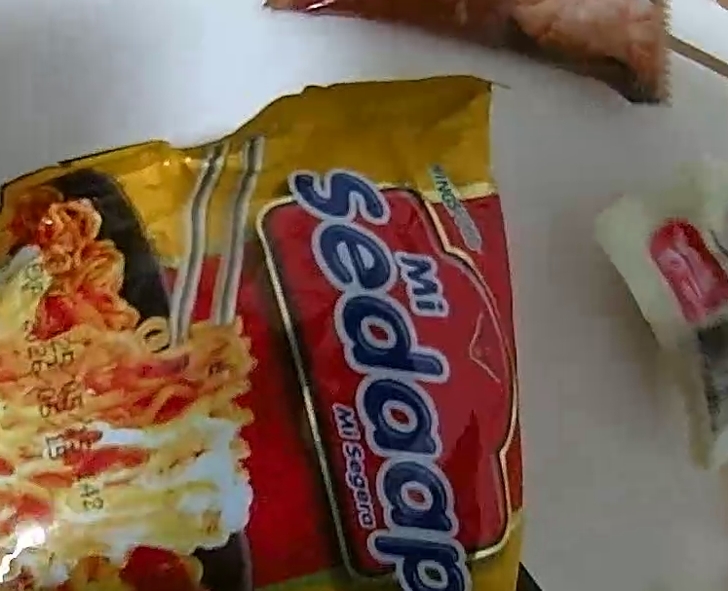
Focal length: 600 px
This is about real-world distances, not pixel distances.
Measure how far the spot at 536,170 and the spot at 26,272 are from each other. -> I'd say 8.5 centimetres.
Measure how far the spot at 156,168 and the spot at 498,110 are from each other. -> I'd say 6.3 centimetres.
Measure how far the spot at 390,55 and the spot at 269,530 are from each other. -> I'd say 8.3 centimetres.
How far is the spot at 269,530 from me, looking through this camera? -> It's 6.8 centimetres away.
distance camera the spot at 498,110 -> Around 10.6 centimetres.
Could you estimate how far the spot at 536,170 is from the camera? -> Looks like 10.6 centimetres.
